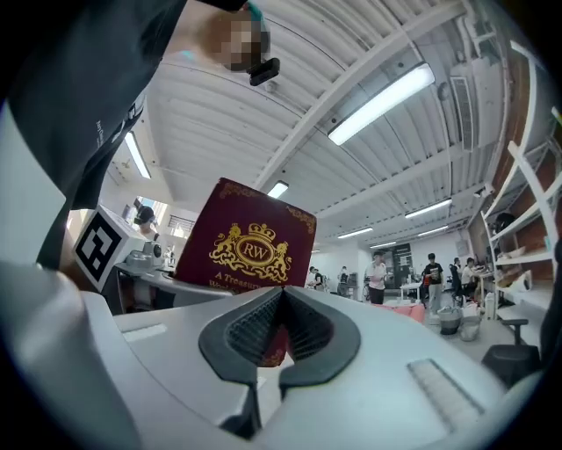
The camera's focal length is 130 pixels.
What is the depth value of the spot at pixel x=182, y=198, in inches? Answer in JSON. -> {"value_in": 131.8}
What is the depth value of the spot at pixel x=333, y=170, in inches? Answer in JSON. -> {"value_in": 85.1}
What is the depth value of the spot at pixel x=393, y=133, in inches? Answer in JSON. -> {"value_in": 49.8}
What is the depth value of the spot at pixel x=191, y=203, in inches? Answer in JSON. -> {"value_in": 142.1}
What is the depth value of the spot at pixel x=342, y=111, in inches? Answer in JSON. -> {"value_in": 46.8}
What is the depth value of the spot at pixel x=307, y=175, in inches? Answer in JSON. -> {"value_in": 92.4}
